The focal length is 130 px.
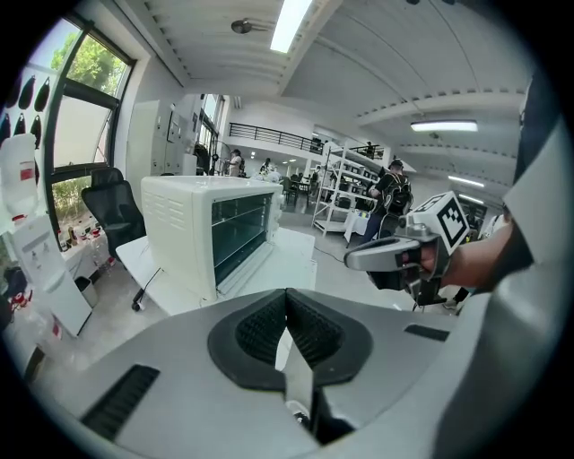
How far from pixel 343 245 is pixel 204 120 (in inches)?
228.99

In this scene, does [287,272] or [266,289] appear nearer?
[266,289]

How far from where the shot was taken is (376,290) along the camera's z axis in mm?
1488

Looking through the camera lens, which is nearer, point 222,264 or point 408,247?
point 408,247

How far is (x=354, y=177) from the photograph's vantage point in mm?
2716

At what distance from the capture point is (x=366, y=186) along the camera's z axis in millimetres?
3084

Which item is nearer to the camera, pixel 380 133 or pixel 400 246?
pixel 400 246

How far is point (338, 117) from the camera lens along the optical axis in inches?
104.42

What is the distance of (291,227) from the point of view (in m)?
3.069

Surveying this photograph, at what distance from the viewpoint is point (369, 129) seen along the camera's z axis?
2823 mm

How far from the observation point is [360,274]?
177.3cm

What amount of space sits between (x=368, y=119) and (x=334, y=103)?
0.872m

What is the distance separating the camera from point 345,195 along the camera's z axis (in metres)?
3.050

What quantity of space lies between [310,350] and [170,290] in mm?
397

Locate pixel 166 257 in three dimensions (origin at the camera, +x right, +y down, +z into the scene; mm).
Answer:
(-308, 83, 277)

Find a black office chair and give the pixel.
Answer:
(111, 210)

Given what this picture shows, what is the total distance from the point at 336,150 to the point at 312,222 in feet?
5.896

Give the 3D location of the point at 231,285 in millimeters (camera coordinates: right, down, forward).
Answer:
(-143, 158, 327)
